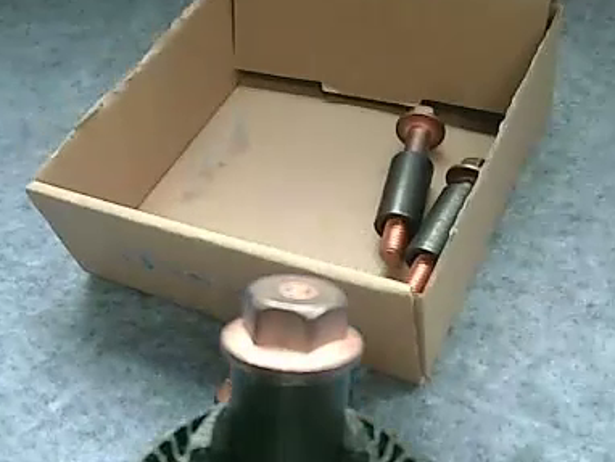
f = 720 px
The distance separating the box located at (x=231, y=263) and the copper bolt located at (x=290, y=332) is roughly 0.130m.
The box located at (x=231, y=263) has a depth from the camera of 0.236m.
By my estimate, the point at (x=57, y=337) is 0.286m from the camera.
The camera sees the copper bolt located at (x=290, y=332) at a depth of 0.108m.
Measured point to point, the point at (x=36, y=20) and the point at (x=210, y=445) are 0.415m apart.
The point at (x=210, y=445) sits 0.111m from the camera.
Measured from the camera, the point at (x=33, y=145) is 0.376m away.
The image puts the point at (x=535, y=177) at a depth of 0.291m.
